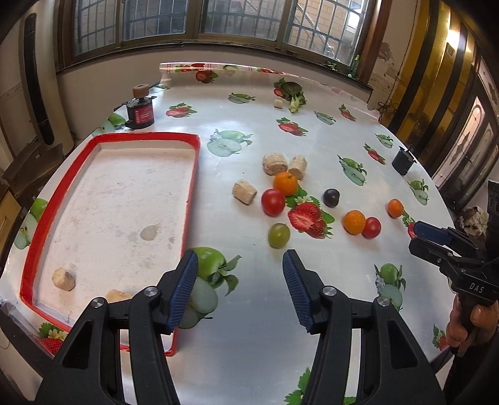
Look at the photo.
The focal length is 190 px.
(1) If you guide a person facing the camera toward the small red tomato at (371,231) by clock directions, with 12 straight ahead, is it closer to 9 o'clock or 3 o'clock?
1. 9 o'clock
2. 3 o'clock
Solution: 1.
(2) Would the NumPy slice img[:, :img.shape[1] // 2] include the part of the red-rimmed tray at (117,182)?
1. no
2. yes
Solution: 2.
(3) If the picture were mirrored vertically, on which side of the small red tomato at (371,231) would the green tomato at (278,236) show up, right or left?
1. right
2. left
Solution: 2.
